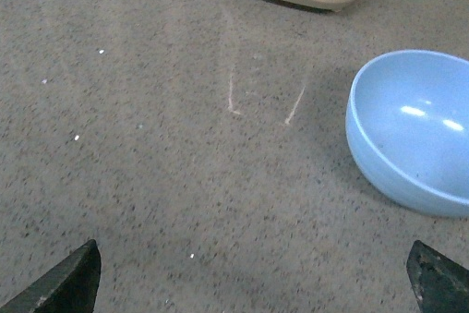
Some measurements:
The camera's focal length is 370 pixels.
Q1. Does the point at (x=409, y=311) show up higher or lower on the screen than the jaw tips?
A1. Lower

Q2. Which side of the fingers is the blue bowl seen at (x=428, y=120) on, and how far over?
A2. Right: 167 millimetres

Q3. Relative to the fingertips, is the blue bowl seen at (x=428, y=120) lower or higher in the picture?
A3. Higher

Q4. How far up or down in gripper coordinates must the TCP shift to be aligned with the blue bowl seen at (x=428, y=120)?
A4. Down: 41 millimetres

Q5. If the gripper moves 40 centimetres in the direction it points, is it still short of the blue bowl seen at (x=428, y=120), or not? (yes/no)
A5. No

